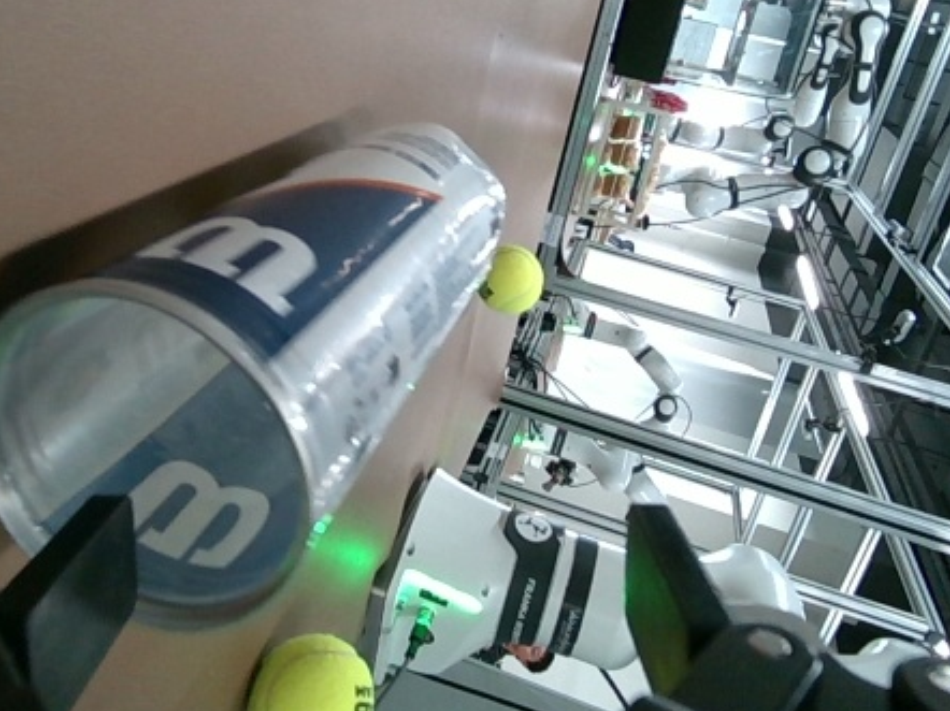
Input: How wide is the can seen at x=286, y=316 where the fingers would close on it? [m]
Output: 0.066
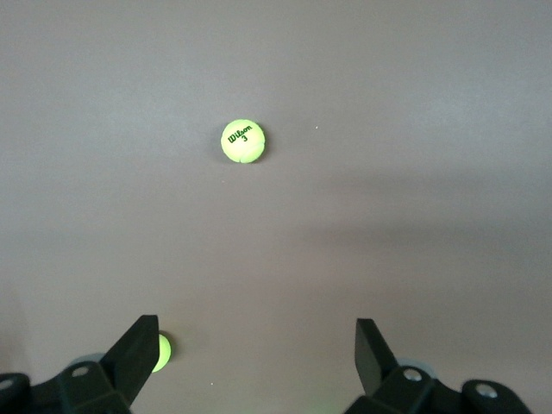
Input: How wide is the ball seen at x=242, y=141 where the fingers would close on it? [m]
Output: 0.067
